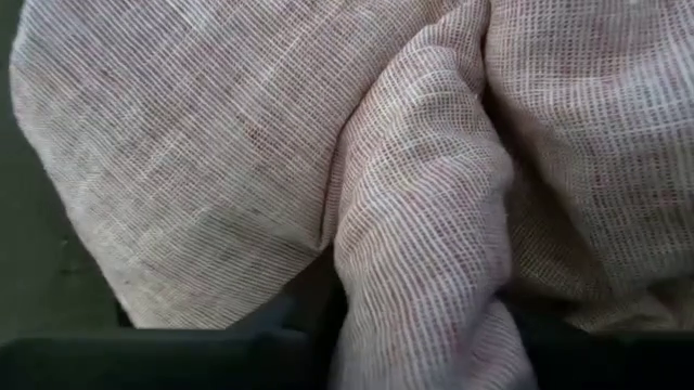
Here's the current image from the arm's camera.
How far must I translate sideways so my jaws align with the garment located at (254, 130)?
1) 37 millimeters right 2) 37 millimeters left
2
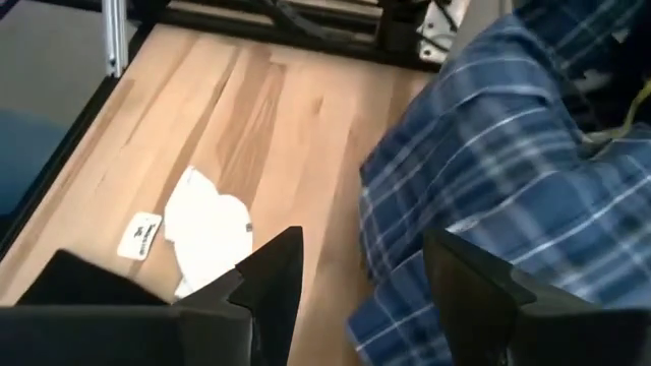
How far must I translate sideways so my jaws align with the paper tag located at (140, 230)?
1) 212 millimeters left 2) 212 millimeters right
1
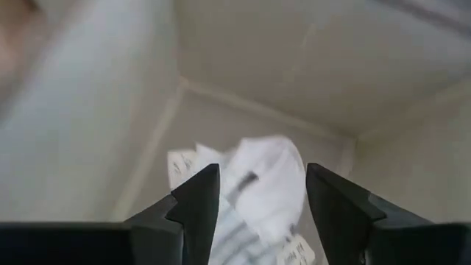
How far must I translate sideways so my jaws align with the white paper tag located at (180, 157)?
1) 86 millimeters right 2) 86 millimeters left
2
